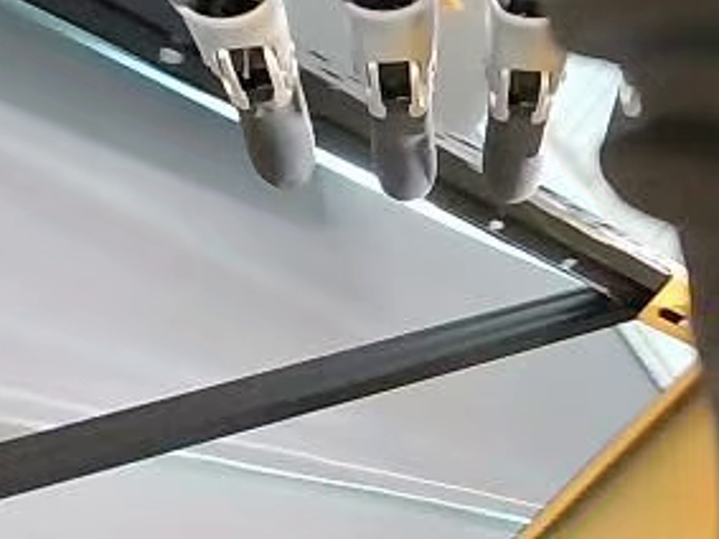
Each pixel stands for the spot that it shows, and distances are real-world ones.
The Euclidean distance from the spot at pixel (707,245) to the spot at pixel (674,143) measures 0.010 metres.
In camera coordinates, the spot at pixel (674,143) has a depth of 0.063 metres.
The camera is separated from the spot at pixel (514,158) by 0.188 metres.
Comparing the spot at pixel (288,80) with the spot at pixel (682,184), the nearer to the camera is the spot at pixel (682,184).
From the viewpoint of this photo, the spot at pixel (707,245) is 0.065 metres away.
